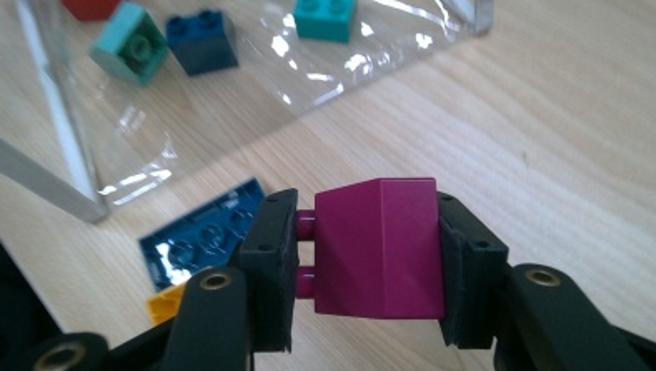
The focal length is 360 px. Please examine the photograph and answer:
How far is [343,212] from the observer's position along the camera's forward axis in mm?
93

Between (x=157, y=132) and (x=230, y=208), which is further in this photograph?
(x=157, y=132)

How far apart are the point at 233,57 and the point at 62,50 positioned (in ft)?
0.39

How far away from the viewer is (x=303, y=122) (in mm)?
201

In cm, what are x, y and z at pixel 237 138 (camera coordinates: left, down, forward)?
(5.0, -2.6, 20.0)

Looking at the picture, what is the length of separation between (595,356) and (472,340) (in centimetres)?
2.9

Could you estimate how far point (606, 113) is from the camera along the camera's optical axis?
0.19 m

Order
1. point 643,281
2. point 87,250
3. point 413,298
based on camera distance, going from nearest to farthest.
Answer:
point 413,298 → point 643,281 → point 87,250

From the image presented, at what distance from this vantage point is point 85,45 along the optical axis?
232mm

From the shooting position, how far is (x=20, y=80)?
0.23 metres

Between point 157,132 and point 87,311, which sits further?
point 157,132

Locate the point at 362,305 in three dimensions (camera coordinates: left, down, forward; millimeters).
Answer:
(-8, 28, 85)

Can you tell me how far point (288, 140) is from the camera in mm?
198

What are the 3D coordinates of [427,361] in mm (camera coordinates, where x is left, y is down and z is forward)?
(-43, 77, 156)

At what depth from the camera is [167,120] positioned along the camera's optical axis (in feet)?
0.68

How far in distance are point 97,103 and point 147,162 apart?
0.06 m

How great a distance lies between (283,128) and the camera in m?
0.20

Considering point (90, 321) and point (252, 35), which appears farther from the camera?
point (252, 35)

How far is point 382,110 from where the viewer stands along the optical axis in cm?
20.0

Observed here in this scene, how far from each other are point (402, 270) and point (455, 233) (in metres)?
0.01

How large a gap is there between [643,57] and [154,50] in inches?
10.88

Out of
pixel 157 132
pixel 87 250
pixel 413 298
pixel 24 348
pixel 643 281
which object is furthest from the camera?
pixel 24 348

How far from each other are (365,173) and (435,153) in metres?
0.04
